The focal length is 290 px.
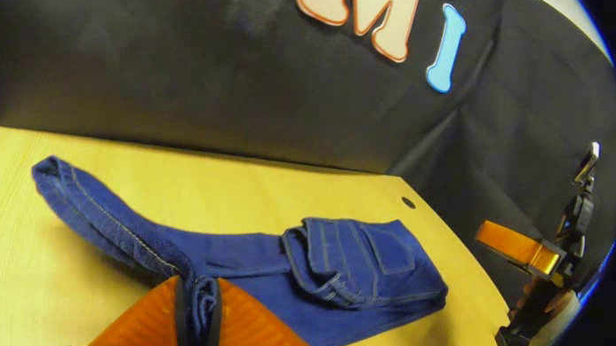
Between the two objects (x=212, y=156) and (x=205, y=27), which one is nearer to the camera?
(x=205, y=27)

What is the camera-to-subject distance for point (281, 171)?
1.880ft

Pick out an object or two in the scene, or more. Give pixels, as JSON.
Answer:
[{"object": "cuffs", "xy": [198, 295]}]

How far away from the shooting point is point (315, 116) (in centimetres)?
55.6

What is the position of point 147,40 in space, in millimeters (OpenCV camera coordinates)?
(-195, -203, 290)

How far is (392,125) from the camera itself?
29.23 inches

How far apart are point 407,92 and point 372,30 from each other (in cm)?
24.5

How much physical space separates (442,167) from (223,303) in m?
1.103

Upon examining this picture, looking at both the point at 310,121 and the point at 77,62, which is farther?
the point at 310,121

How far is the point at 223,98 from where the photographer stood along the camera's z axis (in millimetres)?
422

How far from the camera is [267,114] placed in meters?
0.490

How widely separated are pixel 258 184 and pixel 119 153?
24.0cm

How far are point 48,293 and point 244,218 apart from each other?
27.9cm

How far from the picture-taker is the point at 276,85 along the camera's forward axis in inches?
18.00

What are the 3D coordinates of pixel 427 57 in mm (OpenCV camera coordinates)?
(338, -319, 641)

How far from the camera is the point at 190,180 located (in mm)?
400

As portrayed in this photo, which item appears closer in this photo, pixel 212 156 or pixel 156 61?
pixel 156 61

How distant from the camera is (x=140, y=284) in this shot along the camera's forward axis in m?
0.222
